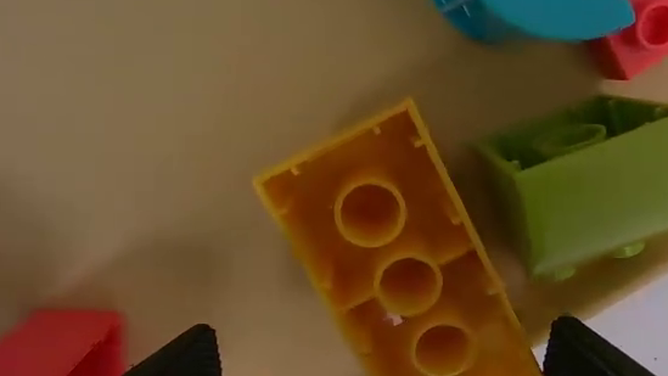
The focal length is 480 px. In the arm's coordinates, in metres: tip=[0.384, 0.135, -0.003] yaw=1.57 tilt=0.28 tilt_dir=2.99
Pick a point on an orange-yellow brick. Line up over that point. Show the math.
Orange-yellow brick: pixel (369, 208)
Spot straight below the gripper: (379, 342)
Offset right in the image ~ -0.002 m
Offset up in the image ~ 0.028 m
Image right, in the arm's axes = (cos(yaw), sin(yaw)) = (cos(1.57), sin(1.57)) = (0.001, 1.000)
Image up, in the arm's axes = (-sin(yaw), cos(yaw)) = (-1.000, 0.001)
Move = offset right * image right + offset up * image up = -0.002 * (0.001, 1.000) + 0.028 * (-1.000, 0.001) = (-0.028, -0.002) m
Goal = tip + move = (0.384, 0.135) + (-0.028, -0.002) = (0.356, 0.133) m
Distance to move = sqrt((-0.028)**2 + (-0.002)**2) = 0.028 m
Already lined up (within 0.02 m)? 0.028 >= 0.02, so no
